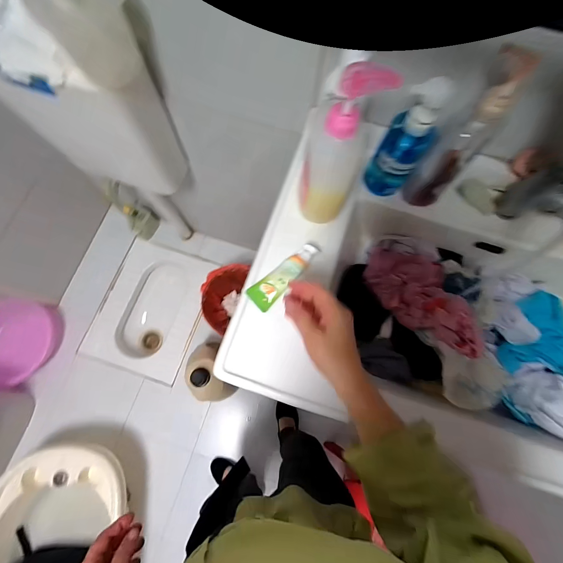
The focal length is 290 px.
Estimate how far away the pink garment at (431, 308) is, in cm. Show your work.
Endpoints: (374, 247), (481, 354)
Actual size ≈ 26.6 cm
Apparent size = √((481 − 374)² + (354 − 247)²) = 151 px
Depth = focal length × actual size ÷ apparent size = 290 × 26.6 ÷ 151 = 51.1 cm
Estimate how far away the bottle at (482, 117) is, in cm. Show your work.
Endpoints: (528, 49), (418, 206)
Actual size ≈ 28.0 cm
Apparent size = √((528 − 418)² + (206 − 49)²) = 192 px
Depth = focal length × actual size ÷ apparent size = 290 × 28.0 ÷ 192 = 42.3 cm
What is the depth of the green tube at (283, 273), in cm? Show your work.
Endpoints: (253, 303), (318, 246)
Actual size ≈ 13.6 cm
Apparent size = √((318 − 253)² + (303 − 246)²) = 86 px
Depth = focal length × actual size ÷ apparent size = 290 × 13.6 ÷ 86 = 45.9 cm
